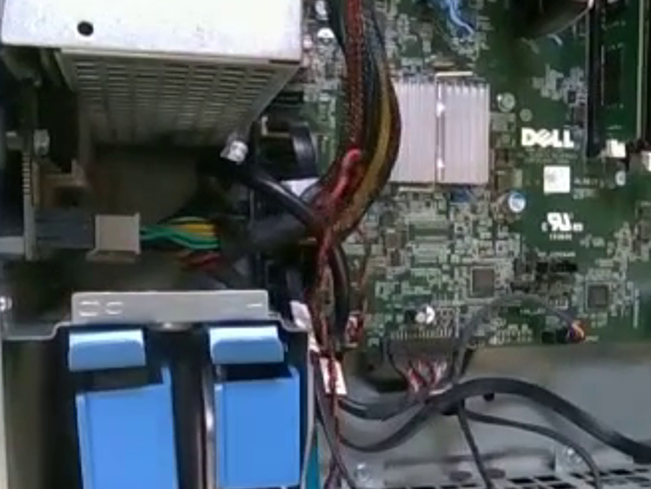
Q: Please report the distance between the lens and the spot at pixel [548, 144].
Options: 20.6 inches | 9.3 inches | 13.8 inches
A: 13.8 inches
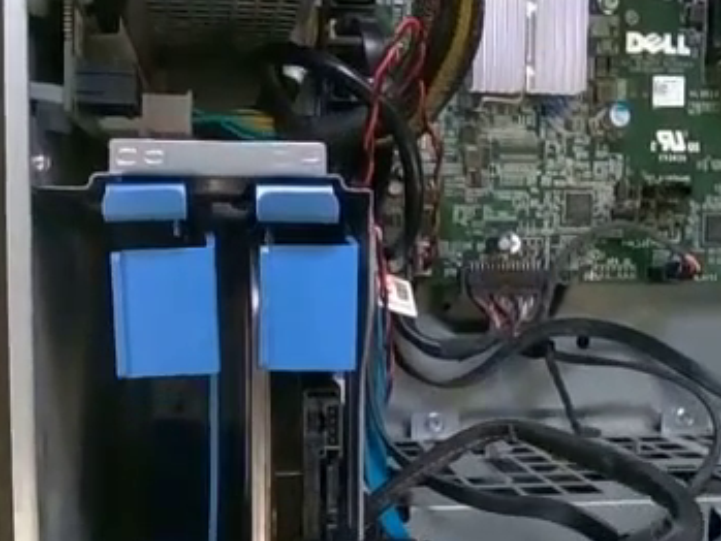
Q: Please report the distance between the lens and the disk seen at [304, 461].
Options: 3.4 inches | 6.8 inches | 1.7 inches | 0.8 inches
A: 6.8 inches
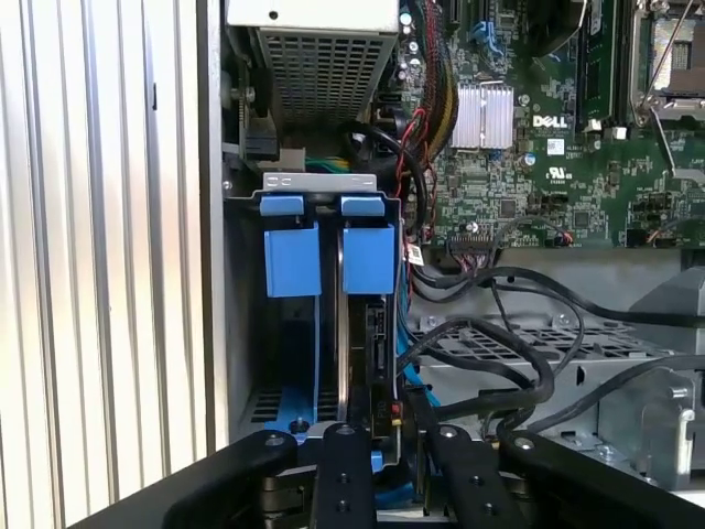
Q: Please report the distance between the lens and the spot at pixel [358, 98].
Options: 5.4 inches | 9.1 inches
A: 9.1 inches
